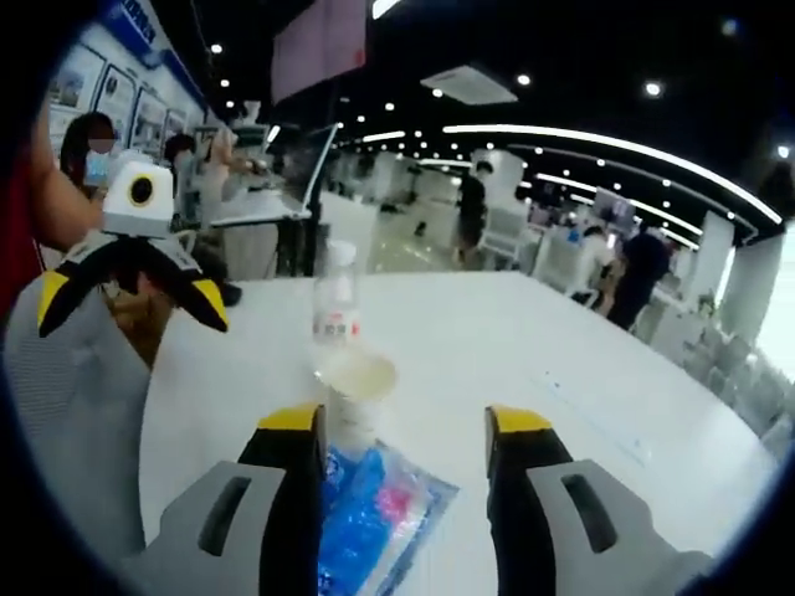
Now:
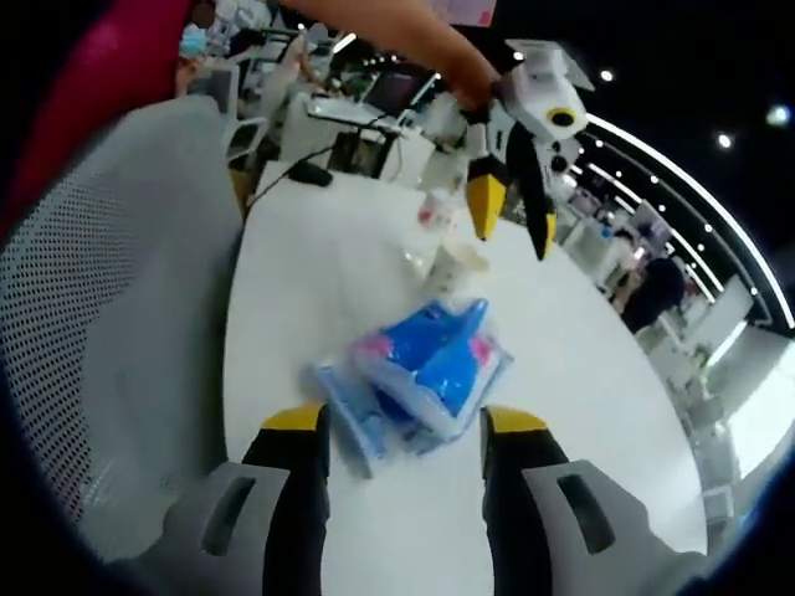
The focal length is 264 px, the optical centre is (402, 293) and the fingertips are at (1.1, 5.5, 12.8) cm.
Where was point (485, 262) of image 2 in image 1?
[391, 375]
